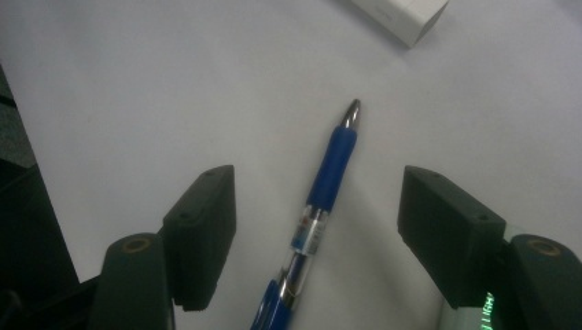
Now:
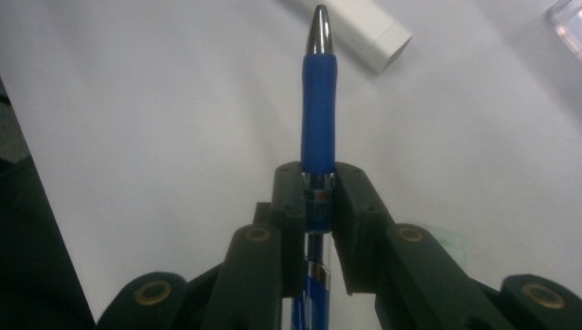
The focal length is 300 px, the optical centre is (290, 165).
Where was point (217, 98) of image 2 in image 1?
[228, 81]
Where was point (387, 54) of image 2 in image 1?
[420, 24]
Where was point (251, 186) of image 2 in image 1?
[267, 177]
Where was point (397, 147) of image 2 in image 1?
[434, 130]
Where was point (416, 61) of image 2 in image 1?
[453, 31]
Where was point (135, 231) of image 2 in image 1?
[138, 229]
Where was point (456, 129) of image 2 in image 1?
[504, 107]
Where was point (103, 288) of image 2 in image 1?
hidden
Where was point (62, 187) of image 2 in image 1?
[62, 182]
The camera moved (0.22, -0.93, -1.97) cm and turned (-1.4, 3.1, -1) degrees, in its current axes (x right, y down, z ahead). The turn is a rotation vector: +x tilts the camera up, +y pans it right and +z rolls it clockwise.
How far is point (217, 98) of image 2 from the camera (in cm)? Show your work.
Match in image 1: (228, 81)
Lens distortion: small
Corrected for the turn = (228, 81) rotated by (1.4, -3.1, 1) degrees = (212, 71)
Disparity in y = 71 - 98 = -27 px
Pixels from centre = 71 - 165 = -94 px
Depth = (focal length * move down - pixels from centre * move ahead) / disparity = (300 * (-0.93) - (-94) * (-1.97)) / (-27) = (-279 - 185.18) / (-27) = -464.18 / (-27) = 17.2 cm
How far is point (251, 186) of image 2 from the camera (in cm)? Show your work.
Match in image 1: (267, 177)
Lens distortion: small
Corrected for the turn = (267, 177) rotated by (1.4, -3.1, 1) degrees = (250, 169)
Disparity in y = 169 - 186 = -17 px
Pixels from centre = 169 - 165 = 4 px
Depth = (focal length * move down - pixels from centre * move ahead) / disparity = (300 * (-0.93) - 4 * (-1.97)) / (-17) = (-279 - (-7.88)) / (-17) = -271.12 / (-17) = 15.9 cm
